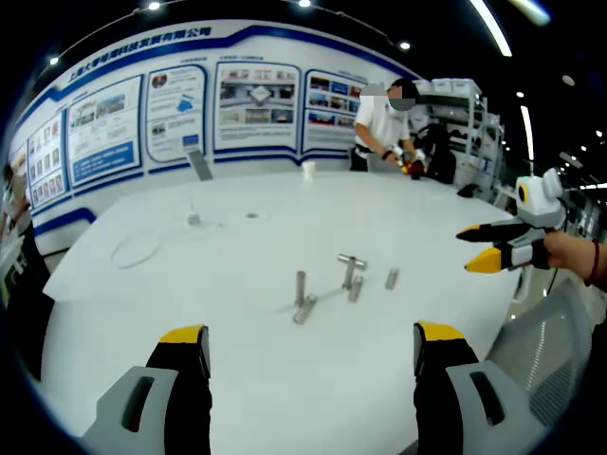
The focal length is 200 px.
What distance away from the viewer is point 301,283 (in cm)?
25.9

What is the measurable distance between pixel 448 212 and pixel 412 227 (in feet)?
1.159

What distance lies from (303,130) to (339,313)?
233.9 cm

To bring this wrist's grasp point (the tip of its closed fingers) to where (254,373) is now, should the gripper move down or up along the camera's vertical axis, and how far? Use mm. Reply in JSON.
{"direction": "down", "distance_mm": 100}

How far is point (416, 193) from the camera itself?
3.176ft

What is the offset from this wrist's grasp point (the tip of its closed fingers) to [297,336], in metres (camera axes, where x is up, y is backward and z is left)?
(-0.075, -0.116, 0.017)

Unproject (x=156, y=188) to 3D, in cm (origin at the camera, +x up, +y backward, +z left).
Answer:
(48.7, -172.5, 166.9)

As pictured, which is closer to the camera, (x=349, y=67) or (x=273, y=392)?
(x=273, y=392)

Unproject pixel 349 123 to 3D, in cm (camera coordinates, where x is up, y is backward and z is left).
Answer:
(146.0, -238.7, -55.6)

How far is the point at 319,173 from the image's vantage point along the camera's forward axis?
1.227 metres

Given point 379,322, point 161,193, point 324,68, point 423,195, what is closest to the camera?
point 379,322

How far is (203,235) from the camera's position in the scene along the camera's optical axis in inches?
17.68

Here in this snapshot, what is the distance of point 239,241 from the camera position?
1.429 ft

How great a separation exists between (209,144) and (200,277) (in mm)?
1990

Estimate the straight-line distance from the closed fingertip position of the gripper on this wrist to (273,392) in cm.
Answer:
12.5

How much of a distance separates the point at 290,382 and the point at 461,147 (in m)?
2.592

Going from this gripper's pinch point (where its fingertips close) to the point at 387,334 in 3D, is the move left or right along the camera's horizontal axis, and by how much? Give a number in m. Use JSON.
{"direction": "right", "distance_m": 0.104}

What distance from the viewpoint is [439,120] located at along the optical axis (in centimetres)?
280.2

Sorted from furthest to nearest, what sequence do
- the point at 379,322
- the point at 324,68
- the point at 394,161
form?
the point at 324,68, the point at 394,161, the point at 379,322

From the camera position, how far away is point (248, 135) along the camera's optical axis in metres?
1.952

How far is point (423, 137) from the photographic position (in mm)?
1919

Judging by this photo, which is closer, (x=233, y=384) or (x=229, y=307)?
(x=233, y=384)

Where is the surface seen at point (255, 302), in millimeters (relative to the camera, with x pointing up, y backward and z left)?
(-105, -280, 78)

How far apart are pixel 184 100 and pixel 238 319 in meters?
2.229

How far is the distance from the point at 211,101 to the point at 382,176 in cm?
182.6

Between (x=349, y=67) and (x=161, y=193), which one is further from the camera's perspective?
(x=349, y=67)

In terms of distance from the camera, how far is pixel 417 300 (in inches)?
11.30
